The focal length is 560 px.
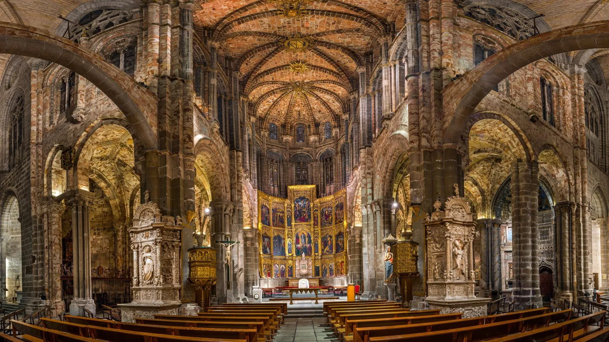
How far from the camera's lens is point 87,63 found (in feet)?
54.4

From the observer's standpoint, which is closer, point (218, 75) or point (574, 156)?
point (574, 156)

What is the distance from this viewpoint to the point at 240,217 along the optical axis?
30469 mm

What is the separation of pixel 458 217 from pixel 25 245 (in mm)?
18153

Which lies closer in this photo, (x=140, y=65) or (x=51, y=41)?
(x=51, y=41)

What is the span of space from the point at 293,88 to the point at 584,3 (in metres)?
21.0

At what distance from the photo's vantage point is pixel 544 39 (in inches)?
607

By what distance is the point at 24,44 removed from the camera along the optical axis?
14453mm

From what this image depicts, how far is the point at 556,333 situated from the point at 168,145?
45.7ft

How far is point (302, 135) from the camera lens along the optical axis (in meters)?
45.8

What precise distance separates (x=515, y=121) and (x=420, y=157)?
474 centimetres

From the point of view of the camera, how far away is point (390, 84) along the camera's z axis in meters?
26.3

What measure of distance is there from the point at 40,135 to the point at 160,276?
33.5 ft

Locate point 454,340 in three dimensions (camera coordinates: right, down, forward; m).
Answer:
(2.28, 2.60, 8.51)

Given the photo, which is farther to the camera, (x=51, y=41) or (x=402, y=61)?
(x=402, y=61)

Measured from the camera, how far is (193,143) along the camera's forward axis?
806 inches

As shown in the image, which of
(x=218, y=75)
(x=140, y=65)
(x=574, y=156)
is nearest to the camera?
(x=140, y=65)

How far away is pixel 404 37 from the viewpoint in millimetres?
24453

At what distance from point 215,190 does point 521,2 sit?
1602cm

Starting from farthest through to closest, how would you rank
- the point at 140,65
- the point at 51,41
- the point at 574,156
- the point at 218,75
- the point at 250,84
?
the point at 250,84
the point at 218,75
the point at 574,156
the point at 140,65
the point at 51,41

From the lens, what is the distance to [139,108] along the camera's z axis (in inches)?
726

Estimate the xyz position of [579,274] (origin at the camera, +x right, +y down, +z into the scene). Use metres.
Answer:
(11.66, 4.39, 23.58)

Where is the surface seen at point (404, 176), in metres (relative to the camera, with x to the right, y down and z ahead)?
(4.95, 0.27, 27.62)
